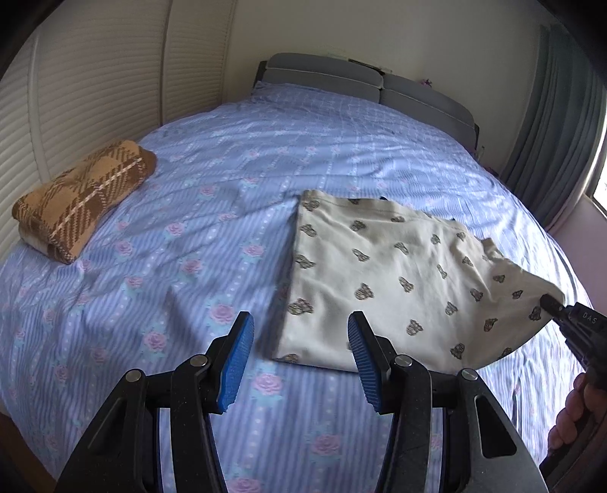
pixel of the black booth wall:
not found
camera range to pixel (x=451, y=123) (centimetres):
133.3
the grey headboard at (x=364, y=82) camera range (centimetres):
133.9
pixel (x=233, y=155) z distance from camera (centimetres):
41.4
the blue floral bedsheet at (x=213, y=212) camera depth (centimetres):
28.1
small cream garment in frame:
Y
